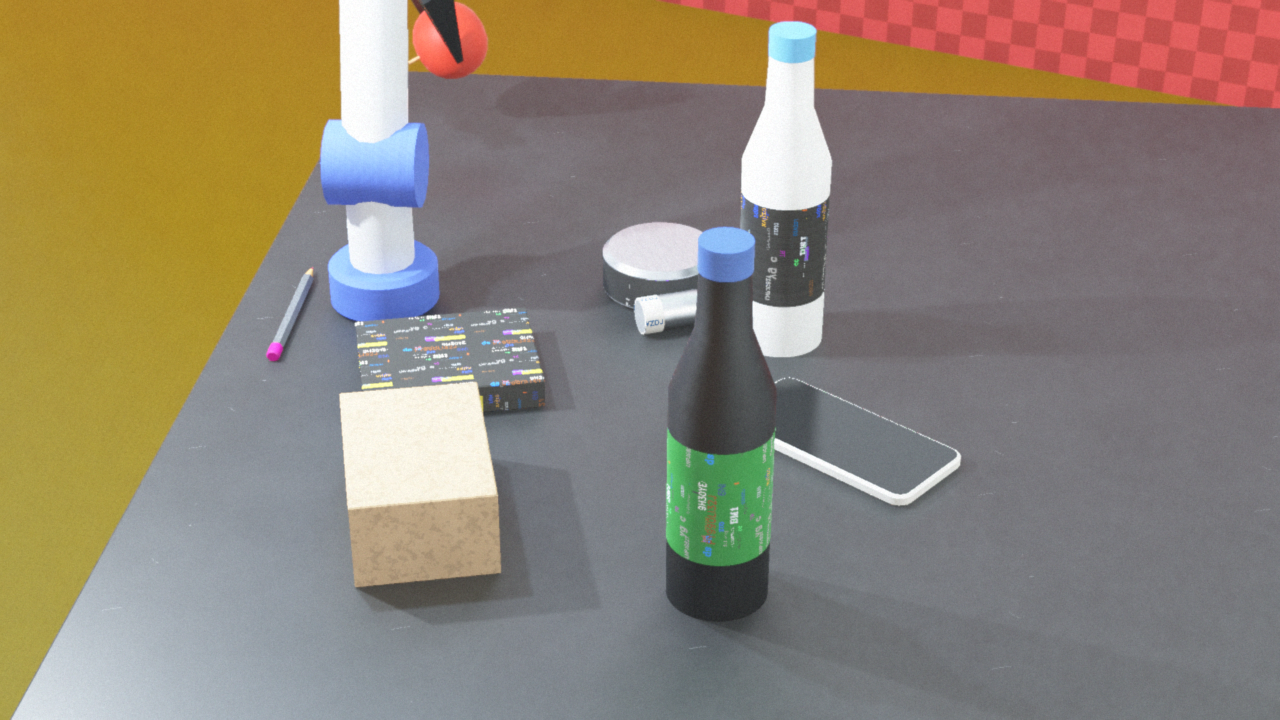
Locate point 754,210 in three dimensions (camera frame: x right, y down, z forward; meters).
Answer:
(0.077, -0.101, 1.359)

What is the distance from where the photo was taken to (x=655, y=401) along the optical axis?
1.357m

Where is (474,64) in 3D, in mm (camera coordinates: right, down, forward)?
(-137, -245, 1670)

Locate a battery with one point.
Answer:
[666,311]

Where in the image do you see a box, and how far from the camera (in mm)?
(419, 485), 1171 mm

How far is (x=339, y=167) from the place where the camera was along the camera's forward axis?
139.0 centimetres

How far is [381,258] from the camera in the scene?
56.35 inches

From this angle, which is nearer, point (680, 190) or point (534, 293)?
point (534, 293)

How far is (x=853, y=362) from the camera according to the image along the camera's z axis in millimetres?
1402

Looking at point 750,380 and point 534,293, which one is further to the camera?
point 534,293

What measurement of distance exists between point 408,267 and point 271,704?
43.6 cm

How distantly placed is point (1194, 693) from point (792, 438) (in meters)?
0.316

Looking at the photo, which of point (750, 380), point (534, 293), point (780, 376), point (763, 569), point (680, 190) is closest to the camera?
point (750, 380)

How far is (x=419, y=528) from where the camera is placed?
1166 mm

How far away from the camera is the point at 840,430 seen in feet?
4.305

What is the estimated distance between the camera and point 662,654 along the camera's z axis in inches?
44.47

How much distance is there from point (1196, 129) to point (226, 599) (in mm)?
976

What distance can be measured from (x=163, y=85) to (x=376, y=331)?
2.880 m

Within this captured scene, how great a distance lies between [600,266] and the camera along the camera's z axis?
4.990 feet
